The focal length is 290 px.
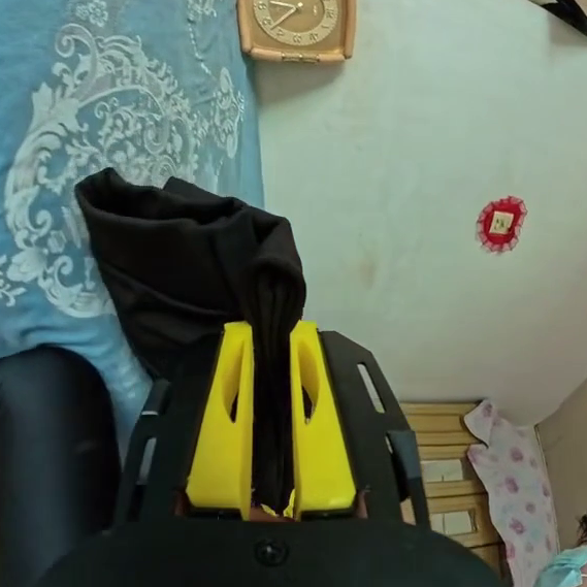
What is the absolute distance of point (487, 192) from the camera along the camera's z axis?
1.199 meters

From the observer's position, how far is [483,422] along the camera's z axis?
2003 millimetres

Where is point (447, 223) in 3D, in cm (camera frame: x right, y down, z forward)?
(76.7, -36.6, 133.4)

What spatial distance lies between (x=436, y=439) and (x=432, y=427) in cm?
11.7

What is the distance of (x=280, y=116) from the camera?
115.3cm

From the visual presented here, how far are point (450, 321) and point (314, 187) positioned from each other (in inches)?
45.73

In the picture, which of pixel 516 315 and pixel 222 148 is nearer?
pixel 222 148

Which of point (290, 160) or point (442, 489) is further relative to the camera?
point (442, 489)

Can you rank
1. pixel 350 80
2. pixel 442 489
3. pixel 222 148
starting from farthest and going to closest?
pixel 442 489 → pixel 350 80 → pixel 222 148

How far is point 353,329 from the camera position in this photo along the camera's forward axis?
185.5 centimetres

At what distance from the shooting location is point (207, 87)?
63.3 cm

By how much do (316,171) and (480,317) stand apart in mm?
1312

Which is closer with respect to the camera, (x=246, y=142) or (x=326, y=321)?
(x=246, y=142)

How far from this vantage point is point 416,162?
3.923 feet

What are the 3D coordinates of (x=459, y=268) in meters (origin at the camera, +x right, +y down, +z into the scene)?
(0.914, -0.158, 1.464)

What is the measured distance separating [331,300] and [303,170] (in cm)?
77.3

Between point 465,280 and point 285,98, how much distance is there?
51.34 inches

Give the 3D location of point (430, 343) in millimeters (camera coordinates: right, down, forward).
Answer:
(934, 310, 1827)

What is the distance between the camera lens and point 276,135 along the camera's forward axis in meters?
1.210

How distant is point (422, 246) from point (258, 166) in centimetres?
89.6

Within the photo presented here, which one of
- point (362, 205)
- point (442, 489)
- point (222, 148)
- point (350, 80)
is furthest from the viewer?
point (442, 489)

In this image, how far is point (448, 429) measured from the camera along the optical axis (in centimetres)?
213.1

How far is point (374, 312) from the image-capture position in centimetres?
174.5
